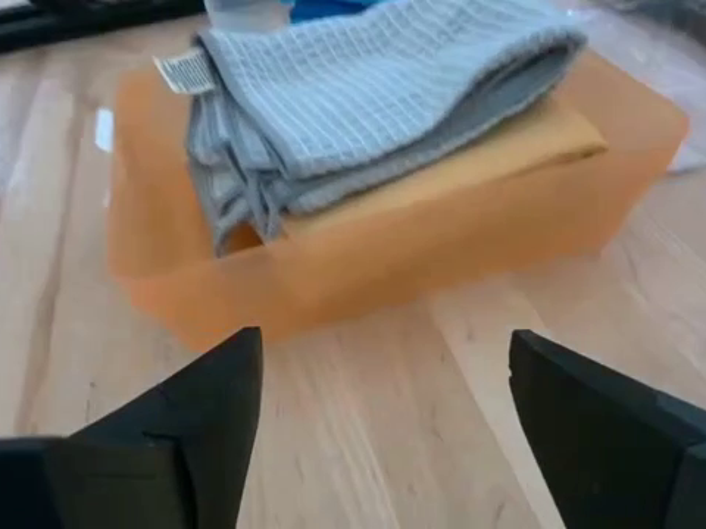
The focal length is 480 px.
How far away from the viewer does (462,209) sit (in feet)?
0.636

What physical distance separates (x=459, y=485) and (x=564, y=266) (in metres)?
0.125

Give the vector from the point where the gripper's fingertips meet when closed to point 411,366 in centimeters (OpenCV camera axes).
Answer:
(1.6, 2.7, 10.4)

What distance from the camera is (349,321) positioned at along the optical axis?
23.1cm

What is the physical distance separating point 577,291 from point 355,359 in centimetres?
11.4

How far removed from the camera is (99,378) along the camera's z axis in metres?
0.223

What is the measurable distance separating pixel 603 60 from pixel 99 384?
0.295m

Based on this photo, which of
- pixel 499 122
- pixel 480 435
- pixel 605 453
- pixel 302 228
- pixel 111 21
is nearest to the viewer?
pixel 605 453

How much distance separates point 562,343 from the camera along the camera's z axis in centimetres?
21.6

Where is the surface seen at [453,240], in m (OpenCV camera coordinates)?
(0.044, -0.011, 0.208)

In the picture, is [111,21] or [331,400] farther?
[111,21]

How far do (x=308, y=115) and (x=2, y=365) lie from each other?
0.194 metres

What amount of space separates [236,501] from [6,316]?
234 mm

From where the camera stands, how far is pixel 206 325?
0.656 ft

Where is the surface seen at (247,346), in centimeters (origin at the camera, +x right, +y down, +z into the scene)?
(-2.0, 1.6, 9.3)

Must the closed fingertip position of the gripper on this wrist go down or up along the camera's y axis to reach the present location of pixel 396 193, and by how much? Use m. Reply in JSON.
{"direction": "up", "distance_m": 0.052}

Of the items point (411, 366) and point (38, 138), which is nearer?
point (411, 366)

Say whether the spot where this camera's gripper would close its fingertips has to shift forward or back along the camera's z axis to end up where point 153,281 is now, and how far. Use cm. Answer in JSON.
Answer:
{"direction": "forward", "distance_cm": 6.0}

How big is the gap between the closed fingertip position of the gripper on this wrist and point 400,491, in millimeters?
98

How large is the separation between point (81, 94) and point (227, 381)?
1.419ft

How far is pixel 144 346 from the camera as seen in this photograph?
233 millimetres

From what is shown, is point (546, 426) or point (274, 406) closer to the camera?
point (546, 426)

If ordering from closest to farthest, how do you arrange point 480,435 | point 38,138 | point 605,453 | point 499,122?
point 605,453, point 480,435, point 499,122, point 38,138

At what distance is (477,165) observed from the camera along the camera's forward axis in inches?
9.19

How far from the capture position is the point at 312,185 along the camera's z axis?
0.702ft

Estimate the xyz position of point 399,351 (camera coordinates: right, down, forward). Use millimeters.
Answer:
(21, 40, 219)

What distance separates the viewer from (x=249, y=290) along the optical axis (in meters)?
0.188
